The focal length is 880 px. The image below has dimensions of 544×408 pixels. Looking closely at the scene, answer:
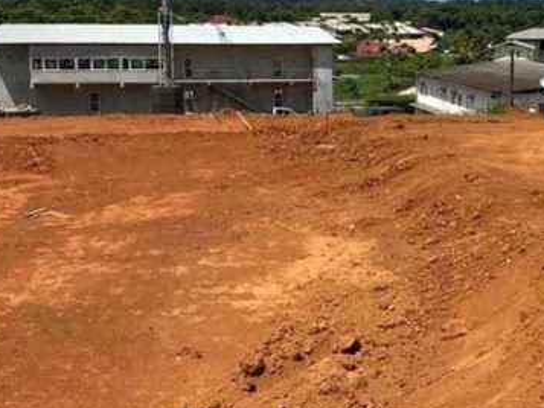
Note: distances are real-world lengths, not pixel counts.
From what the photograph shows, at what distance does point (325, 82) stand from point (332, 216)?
27.9m

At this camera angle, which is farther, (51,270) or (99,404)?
(51,270)

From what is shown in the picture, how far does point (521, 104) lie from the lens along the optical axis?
36.7m

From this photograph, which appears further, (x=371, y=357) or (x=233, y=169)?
(x=233, y=169)

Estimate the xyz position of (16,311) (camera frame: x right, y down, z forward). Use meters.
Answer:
(-2.72, 1.14, 9.64)

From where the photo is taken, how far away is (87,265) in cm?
1127

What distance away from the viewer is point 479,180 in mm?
12278

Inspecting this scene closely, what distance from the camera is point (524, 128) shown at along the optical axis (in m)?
18.6

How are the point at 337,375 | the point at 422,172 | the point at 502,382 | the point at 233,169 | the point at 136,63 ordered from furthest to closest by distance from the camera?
the point at 136,63
the point at 233,169
the point at 422,172
the point at 337,375
the point at 502,382

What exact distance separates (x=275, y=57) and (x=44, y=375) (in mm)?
32893

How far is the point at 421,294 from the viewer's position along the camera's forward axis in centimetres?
924

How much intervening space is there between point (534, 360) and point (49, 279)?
660 centimetres

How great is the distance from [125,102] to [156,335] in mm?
31913

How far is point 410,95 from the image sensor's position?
216 ft

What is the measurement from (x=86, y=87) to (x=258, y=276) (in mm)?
30313

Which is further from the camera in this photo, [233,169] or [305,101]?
[305,101]

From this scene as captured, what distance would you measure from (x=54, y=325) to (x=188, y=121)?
43.7 ft

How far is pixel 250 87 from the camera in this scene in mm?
39841

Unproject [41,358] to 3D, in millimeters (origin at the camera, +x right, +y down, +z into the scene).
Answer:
(-2126, 1430, 8395)

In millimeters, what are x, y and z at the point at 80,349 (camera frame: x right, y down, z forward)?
(-1821, 1382, 8589)

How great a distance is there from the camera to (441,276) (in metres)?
9.58

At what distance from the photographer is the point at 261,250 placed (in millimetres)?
11635

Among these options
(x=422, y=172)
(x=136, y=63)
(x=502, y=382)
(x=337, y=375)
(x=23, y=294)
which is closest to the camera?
(x=502, y=382)
